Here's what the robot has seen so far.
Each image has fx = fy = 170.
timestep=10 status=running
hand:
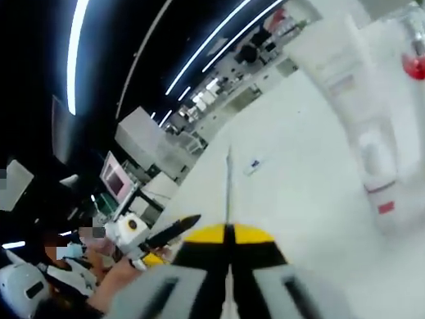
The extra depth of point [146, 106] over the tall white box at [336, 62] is 5.16 meters.
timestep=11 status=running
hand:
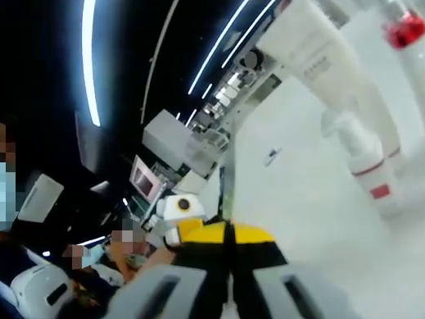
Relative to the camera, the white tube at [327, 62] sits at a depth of 0.08 meters.
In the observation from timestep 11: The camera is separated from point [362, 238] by 0.10 meters.
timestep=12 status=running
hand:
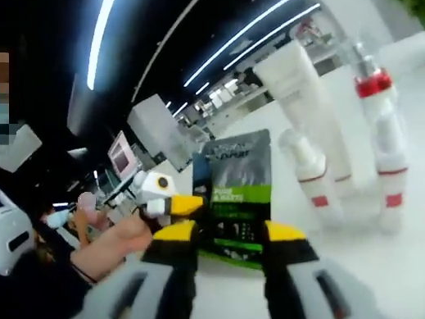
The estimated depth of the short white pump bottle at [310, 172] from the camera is 0.12 meters.
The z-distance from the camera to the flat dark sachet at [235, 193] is 0.19 meters.
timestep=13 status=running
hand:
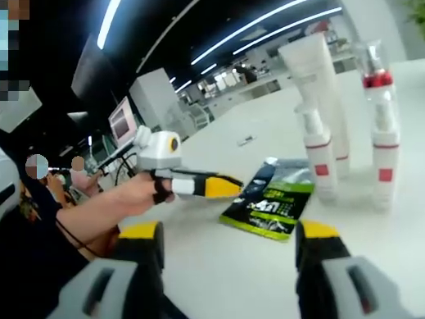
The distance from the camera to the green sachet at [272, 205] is 0.22 meters.
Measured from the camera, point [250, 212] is 0.23 meters away.
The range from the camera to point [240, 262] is 0.17 meters.
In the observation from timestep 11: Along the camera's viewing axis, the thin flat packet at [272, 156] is 0.43 meters out.
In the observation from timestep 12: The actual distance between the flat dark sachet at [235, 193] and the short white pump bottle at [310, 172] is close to 0.09 meters.
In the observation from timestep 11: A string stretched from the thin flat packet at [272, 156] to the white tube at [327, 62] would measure 0.36 meters.
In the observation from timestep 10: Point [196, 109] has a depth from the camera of 5.19 meters.
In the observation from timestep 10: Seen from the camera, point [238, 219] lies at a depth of 0.33 meters.
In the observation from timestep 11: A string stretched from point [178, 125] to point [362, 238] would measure 5.39 meters.
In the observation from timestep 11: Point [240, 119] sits 2.94 meters from the camera.
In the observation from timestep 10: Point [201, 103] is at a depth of 5.16 meters.
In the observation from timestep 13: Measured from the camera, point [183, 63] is 4.99 meters away.
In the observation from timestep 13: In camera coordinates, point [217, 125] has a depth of 0.94 meters.
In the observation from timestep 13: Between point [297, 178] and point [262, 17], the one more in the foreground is point [297, 178].
